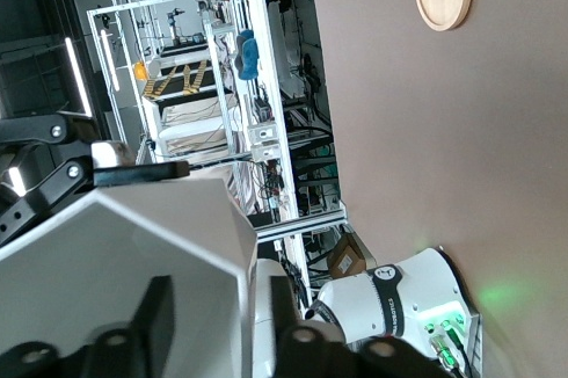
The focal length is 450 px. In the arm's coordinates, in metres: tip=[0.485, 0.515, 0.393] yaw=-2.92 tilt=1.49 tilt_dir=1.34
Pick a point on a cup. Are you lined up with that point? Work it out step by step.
Cup: at (108, 286)
Spot straight below the gripper: (219, 299)
Gap right in the picture ≈ -0.014 m
Gap up in the picture ≈ -0.008 m (measured parallel to the ground, though from here the point appears above the landing spot)
Picture right, in the arm's axes = (cos(yaw), sin(yaw)) = (cos(-2.92), sin(-2.92)) = (-0.976, -0.220)
Picture up, in the arm's axes = (-sin(yaw), cos(yaw)) = (0.220, -0.976)
Move = gap right * picture right + gap up * picture up = -0.014 * (-0.976, -0.220) + (-0.008) * (0.220, -0.976) = (0.012, 0.011) m
Target = tip + move = (0.485, 0.515) + (0.012, 0.011) = (0.497, 0.526) m
Length of the move = sqrt(0.012^2 + 0.011^2) = 0.016 m
Lined up (within 0.02 m)? 0.016 < 0.02, so yes
